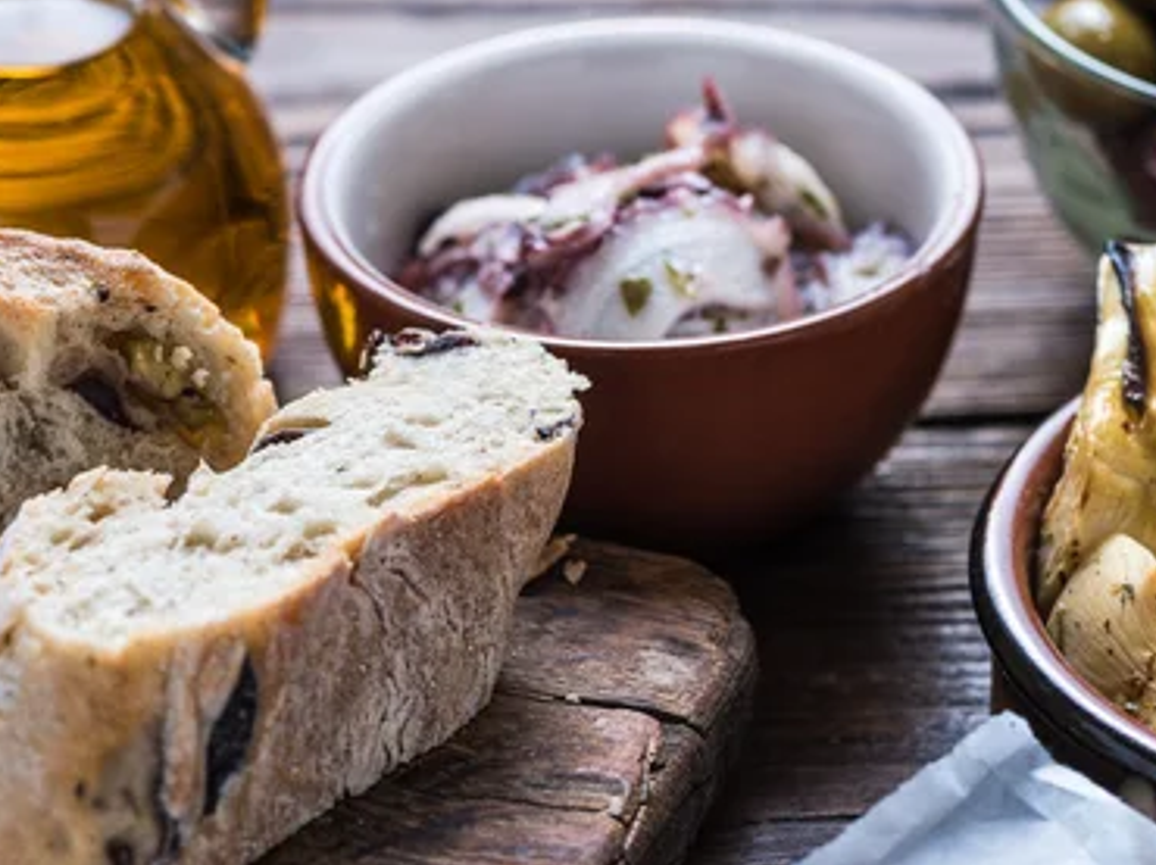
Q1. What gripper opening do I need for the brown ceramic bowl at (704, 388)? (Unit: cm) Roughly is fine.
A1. 10 cm

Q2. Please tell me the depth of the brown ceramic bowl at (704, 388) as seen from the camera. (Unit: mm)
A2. 602 mm

